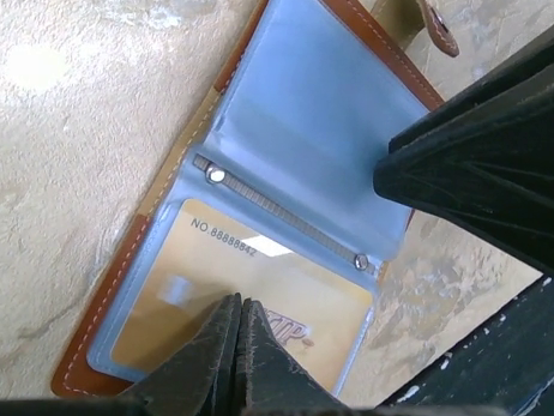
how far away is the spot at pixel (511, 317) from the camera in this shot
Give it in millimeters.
roughly 251 mm
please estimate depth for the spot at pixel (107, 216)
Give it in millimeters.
roughly 135 mm
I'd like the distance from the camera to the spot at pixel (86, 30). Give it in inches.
roughly 5.0 in
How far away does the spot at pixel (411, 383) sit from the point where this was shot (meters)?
roughly 0.217 m
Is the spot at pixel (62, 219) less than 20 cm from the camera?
yes
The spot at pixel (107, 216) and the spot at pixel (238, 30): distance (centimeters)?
roughly 7.1 cm
